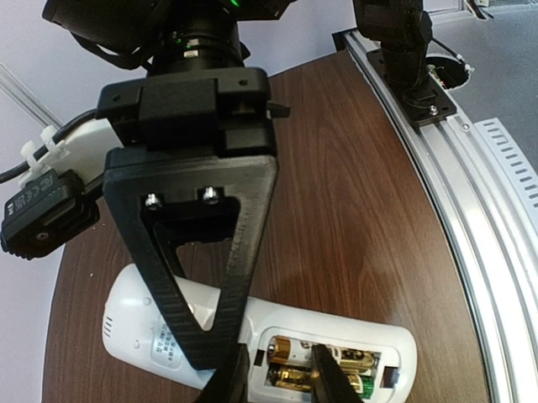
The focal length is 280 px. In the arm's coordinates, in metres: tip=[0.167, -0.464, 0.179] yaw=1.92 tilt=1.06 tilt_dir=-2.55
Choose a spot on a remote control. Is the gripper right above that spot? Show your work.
Remote control: pixel (252, 311)
Where the gripper would land: (282, 357)
Error right in the image ≈ -0.010 m
Error up in the image ≈ 0.017 m
Image right, in the arm's axes = (cos(yaw), sin(yaw)) = (cos(1.92), sin(1.92)) = (-0.342, 0.940)
Image up, in the arm's axes = (-sin(yaw), cos(yaw)) = (-0.940, -0.342)
Move = error right * image right + error up * image up = -0.010 * (-0.342, 0.940) + 0.017 * (-0.940, -0.342) = (-0.013, -0.015) m
Target = tip + move = (0.167, -0.464) + (-0.013, -0.015) = (0.154, -0.479) m
Length of the move = sqrt((-0.013)^2 + (-0.015)^2) = 0.01985 m
Lined up (within 0.02 m)? 0.01985 < 0.02, so yes
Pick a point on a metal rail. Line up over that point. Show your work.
Metal rail: pixel (471, 193)
Where the gripper would land: (282, 357)
Error right in the image ≈ 0.149 m
Error up in the image ≈ 0.146 m
Image right, in the arm's axes = (cos(yaw), sin(yaw)) = (cos(1.92), sin(1.92)) = (-0.342, 0.940)
Image up, in the arm's axes = (-sin(yaw), cos(yaw)) = (-0.940, -0.342)
Move = error right * image right + error up * image up = 0.149 * (-0.342, 0.940) + 0.146 * (-0.940, -0.342) = (-0.188, 0.090) m
Target = tip + move = (0.167, -0.464) + (-0.188, 0.090) = (-0.021, -0.374) m
Length of the move = sqrt((-0.188)^2 + 0.090^2) = 0.208 m
Lined up before the move (within 0.02 m)? 0.208 >= 0.02, so no
